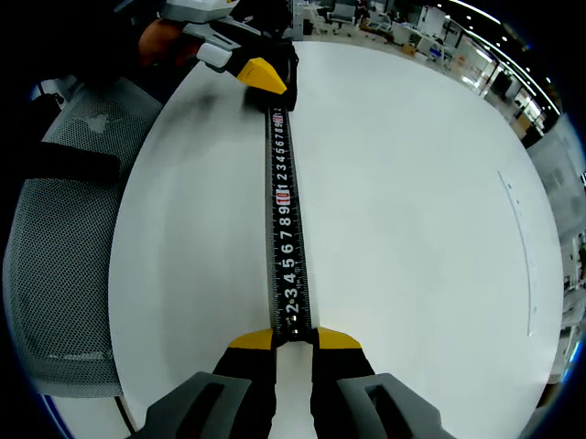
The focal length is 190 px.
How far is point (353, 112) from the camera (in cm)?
19.6
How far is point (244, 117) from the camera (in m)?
0.192
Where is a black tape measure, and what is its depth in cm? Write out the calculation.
Position in the image: (287, 270)
Opposite edges: (268, 226), (301, 224)
Apparent size = √((301 − 268)² + (226 − 224)²) = 33 px
Actual size ≈ 2.2 cm
Depth = focal length × actual size ÷ apparent size = 190 × 2.2 ÷ 33 = 12.7 cm
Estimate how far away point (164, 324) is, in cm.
12.4
